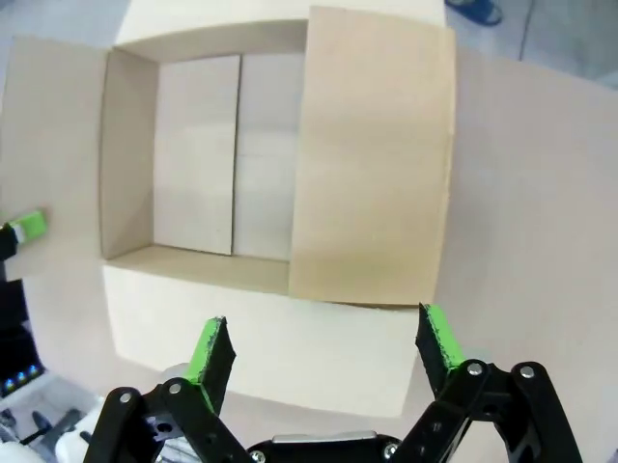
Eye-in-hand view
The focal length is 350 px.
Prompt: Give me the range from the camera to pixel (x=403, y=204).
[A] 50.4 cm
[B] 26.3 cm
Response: B

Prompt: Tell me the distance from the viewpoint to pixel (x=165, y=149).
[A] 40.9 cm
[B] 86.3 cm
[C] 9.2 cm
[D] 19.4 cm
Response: A

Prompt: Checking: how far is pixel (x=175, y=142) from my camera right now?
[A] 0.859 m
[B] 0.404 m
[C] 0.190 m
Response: B

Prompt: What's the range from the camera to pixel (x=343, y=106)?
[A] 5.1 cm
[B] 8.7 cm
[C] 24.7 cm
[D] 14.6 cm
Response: C

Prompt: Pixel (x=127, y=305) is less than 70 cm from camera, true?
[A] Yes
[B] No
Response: A

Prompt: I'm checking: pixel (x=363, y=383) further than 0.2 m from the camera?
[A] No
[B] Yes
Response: B

